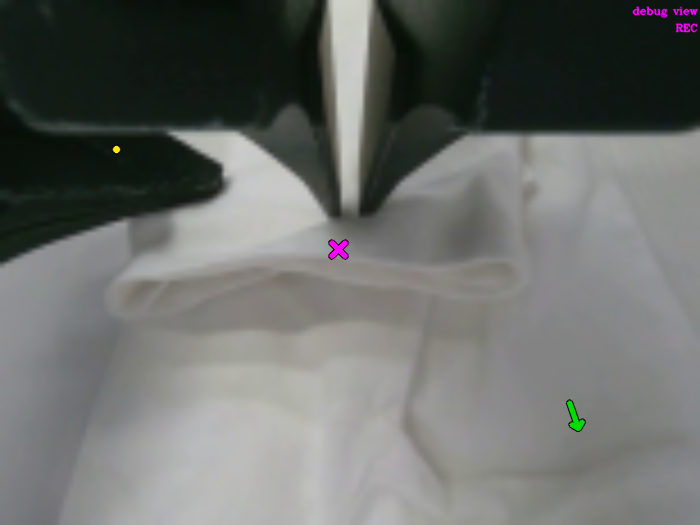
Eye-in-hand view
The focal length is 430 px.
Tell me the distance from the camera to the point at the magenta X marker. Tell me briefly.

I'd estimate 0.163 meters.

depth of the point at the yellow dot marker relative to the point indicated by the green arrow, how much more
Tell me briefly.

Around 0.023 meters deeper.

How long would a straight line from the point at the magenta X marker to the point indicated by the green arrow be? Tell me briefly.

I'd say 0.097 meters.

